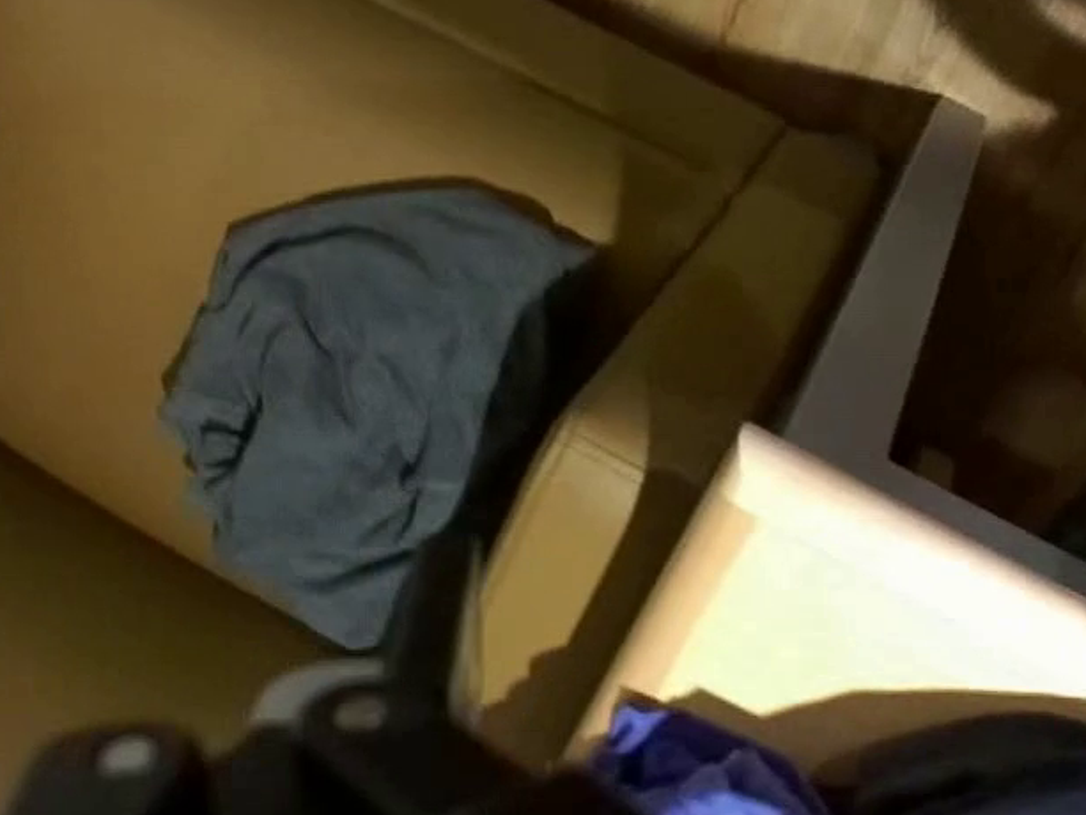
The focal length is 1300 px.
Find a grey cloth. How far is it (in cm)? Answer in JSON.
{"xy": [364, 378], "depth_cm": 87.0}
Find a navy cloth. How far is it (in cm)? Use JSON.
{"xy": [718, 791], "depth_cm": 55.3}
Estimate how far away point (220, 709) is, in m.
1.090
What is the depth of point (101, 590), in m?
1.150
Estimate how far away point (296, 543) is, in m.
0.916
